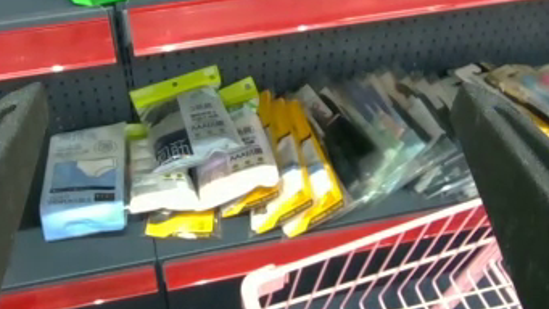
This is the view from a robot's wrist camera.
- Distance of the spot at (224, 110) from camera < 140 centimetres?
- Yes.
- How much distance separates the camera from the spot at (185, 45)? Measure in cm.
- 45.4 centimetres.
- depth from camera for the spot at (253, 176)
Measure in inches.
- 31.9 inches.
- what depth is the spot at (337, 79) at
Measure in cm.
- 101.8 centimetres.
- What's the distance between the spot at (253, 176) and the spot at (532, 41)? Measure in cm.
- 69.6 centimetres.
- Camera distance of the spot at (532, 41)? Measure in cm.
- 113.9 centimetres.
